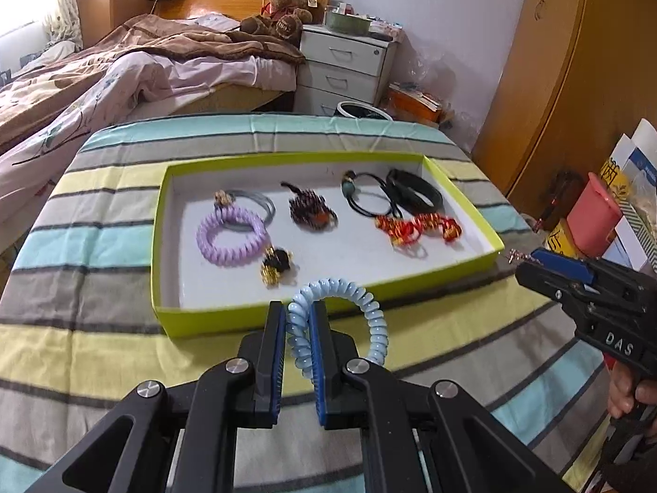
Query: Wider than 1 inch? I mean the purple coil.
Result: Yes.
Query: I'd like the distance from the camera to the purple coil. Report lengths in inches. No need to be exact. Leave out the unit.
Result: 8
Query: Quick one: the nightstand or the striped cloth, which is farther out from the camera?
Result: nightstand
